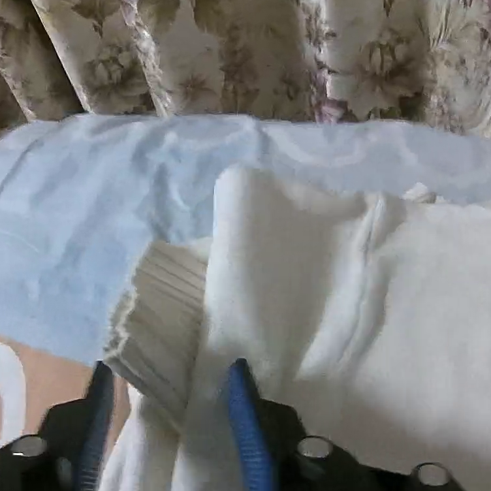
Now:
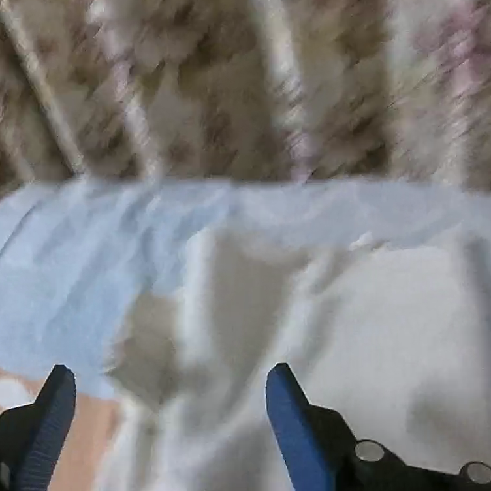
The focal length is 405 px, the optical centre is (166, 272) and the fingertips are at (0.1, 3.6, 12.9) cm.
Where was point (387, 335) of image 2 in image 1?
[444, 308]
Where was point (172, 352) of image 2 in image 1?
[193, 321]
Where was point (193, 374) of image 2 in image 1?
[221, 351]
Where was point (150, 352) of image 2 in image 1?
[165, 320]
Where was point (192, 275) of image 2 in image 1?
[221, 223]
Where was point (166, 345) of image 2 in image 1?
[185, 312]
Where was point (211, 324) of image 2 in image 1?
[244, 287]
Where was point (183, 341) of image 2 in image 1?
[208, 308]
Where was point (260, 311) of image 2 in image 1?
[302, 272]
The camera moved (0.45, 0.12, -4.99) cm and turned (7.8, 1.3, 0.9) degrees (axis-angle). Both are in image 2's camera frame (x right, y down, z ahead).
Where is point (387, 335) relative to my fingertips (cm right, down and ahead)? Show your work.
Match in image 1: (444, 308)
Lens distortion: too large to triangulate
Depth ≈ 22.0 cm
Right of the camera ≈ 13.6 cm
Down from the camera ≈ 3.9 cm
From the fingertips = (right, down, depth) − fingertips = (13.6, 3.9, 22.0) − (0.1, 3.6, 12.9) = (13.5, 0.3, 9.1) cm
Would closing now pinch that exact spot? no
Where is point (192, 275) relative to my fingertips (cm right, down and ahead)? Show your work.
Match in image 1: (221, 223)
Lens distortion: small
Without the rotation = (221, 223) rotated by (-7.8, -1.3, -0.9) degrees = (211, 278)
Disparity in x = 211 − 192 = 19 px
Pixels from centre = 211 − 166 = 45 px
Depth = (focal length × move right − pixels from centre × move ahead) ÷ disparity = (405 × 0.45 − 45 × (-4.99)) ÷ 19 = (182.25 − (-224.55)) ÷ 19 = 406.8 ÷ 19 = 21.4 cm
Right of the camera = (x − centre x) × depth ÷ focal length = (192 − 166) × 21.4 ÷ 405 = 1.4 cm
Down from the camera = (y − centre y) × depth ÷ focal length = (275 − 272) × 21.4 ÷ 405 = 0.2 cm
From the fingertips = (right, down, depth) − fingertips = (1.4, 0.2, 21.4) − (0.1, 3.6, 12.9) = (1.3, -3.4, 8.5) cm
Would closing now pinch that exact spot? no
